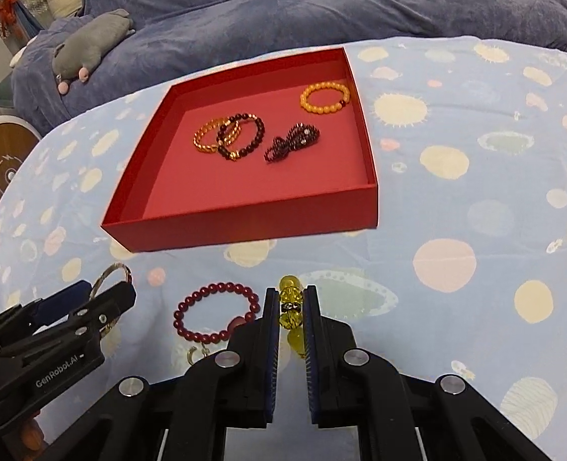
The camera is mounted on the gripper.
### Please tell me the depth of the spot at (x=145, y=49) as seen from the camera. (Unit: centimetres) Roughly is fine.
87

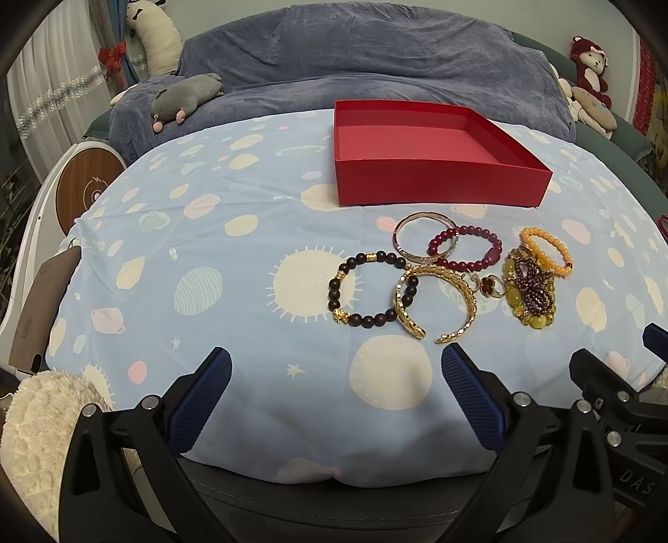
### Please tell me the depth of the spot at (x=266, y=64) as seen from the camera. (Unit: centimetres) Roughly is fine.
102

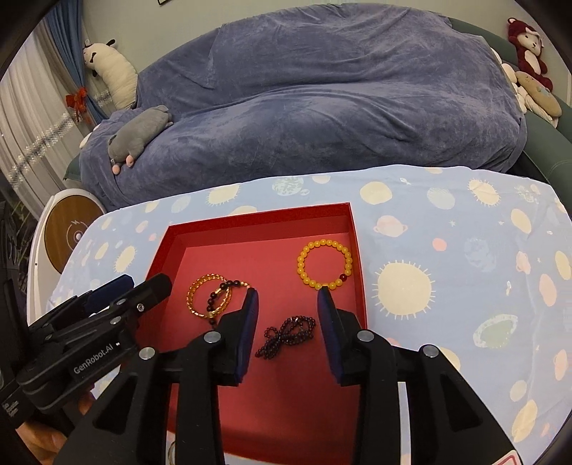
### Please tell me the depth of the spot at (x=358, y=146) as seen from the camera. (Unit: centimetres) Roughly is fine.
67

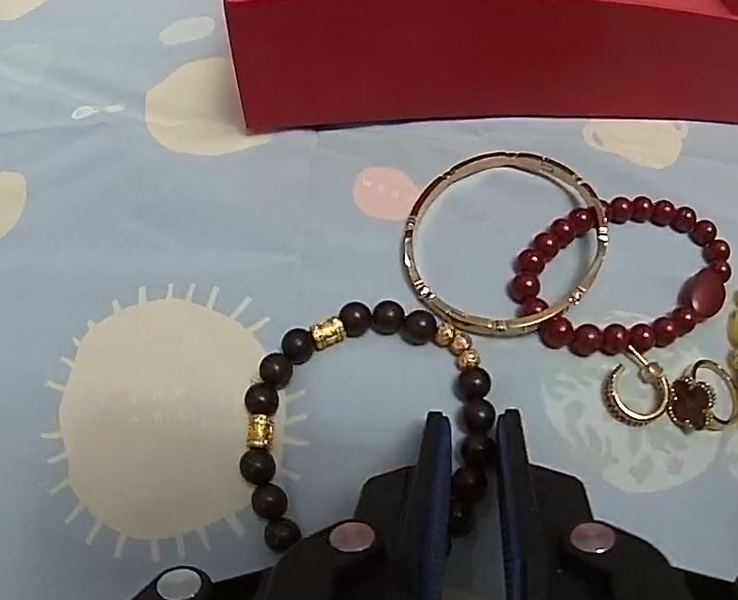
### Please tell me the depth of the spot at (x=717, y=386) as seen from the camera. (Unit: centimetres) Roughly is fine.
13

